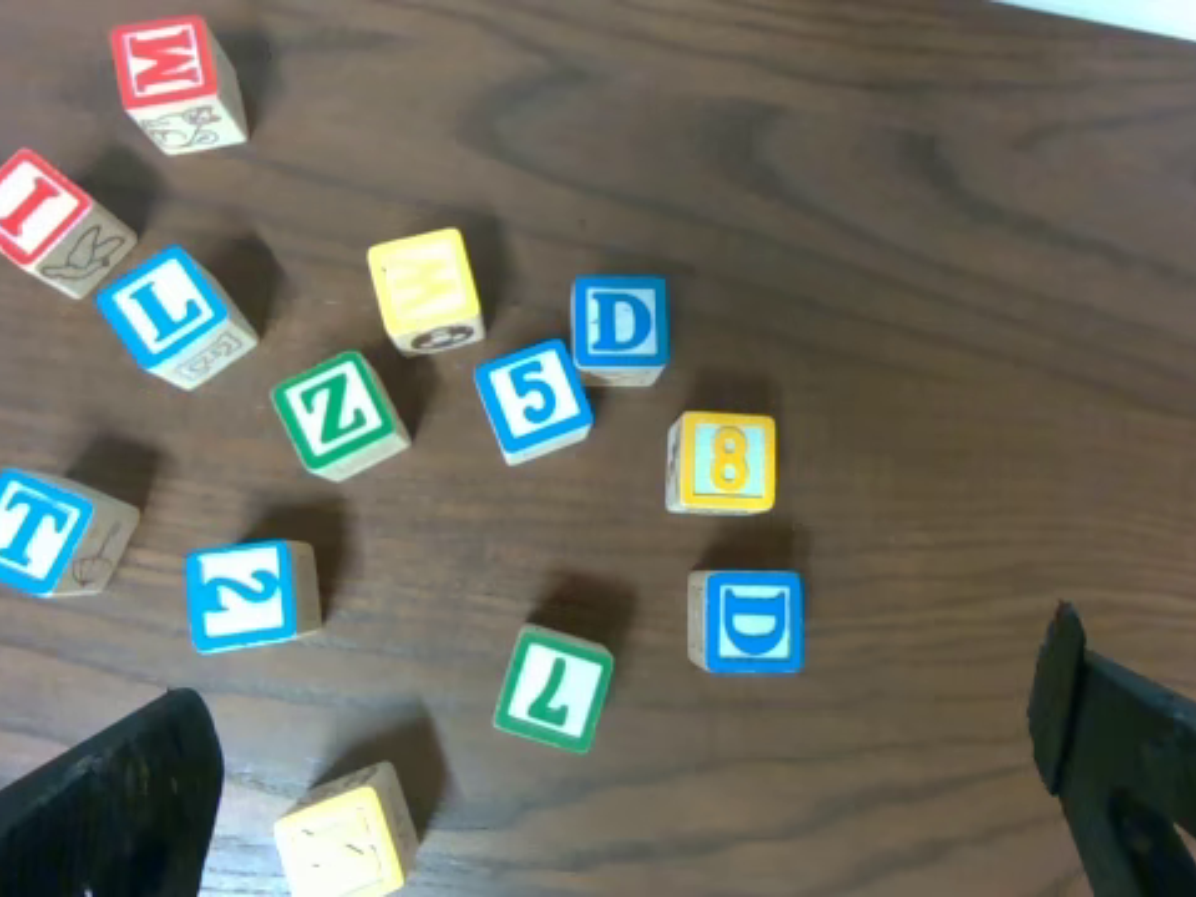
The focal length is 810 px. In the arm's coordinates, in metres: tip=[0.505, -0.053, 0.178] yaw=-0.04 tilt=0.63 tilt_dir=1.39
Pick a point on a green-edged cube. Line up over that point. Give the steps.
Green-edged cube: at (561, 669)
Where the gripper would land: (558, 658)
Error right in the picture: about 0.001 m
Error up in the picture: about -0.003 m
Picture right, in the arm's axes = (cos(yaw), sin(yaw)) = (cos(-0.04), sin(-0.04)) = (0.999, -0.040)
Picture up, in the arm's axes = (-sin(yaw), cos(yaw)) = (0.040, 0.999)
Move = error right * picture right + error up * picture up = 0.001 * (0.999, -0.040) + (-0.003) * (0.040, 0.999) = (0.001, -0.003) m
Target = tip + move = (0.505, -0.053) + (0.001, -0.003) = (0.506, -0.056) m
Length of the move = sqrt(0.001^2 + (-0.003)^2) = 0.003 m
Already lined up (within 0.02 m)? 0.003 < 0.02, so yes
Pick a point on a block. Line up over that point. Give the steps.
Block: at (31, 213)
Where the gripper would land: (558, 658)
Error right in the picture: about -0.167 m
Error up in the picture: about 0.134 m
Picture right, in the arm's axes = (cos(yaw), sin(yaw)) = (cos(-0.04), sin(-0.04)) = (0.999, -0.040)
Picture up, in the arm's axes = (-sin(yaw), cos(yaw)) = (0.040, 0.999)
Move = error right * picture right + error up * picture up = -0.167 * (0.999, -0.040) + 0.134 * (0.040, 0.999) = (-0.161, 0.141) m
Target = tip + move = (0.505, -0.053) + (-0.161, 0.141) = (0.344, 0.088) m
Length of the move = sqrt((-0.161)^2 + 0.141^2) = 0.214 m
Already lined up (within 0.02 m)? 0.214 >= 0.02, so no
